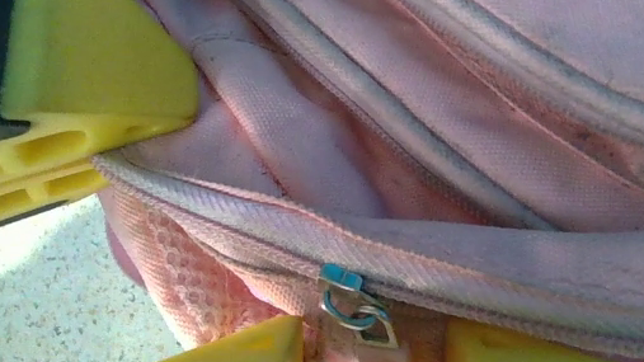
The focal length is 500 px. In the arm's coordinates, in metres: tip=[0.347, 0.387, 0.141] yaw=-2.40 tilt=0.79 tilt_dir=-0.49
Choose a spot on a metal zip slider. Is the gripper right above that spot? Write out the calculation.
Metal zip slider: pixel (356, 302)
Where the gripper would land: (375, 342)
Offset right in the picture ≈ 0.002 m
Offset up in the picture ≈ 0.008 m
Picture right, in the arm's axes = (cos(yaw), sin(yaw)) = (cos(-2.40), sin(-2.40)) = (-0.737, -0.675)
Picture up, in the arm's axes = (-sin(yaw), cos(yaw)) = (0.675, -0.737)
Move = offset right × picture right + offset up × picture up = 0.002 × (-0.737, -0.675) + 0.008 × (0.675, -0.737) = (0.004, -0.007) m
Goal = tip + move = (0.347, 0.387) + (0.004, -0.007) = (0.351, 0.380) m
Length of the move = √(0.004² + (-0.007)²) = 0.008 m
Lined up (within 0.02 m)? 0.008 < 0.02, so yes
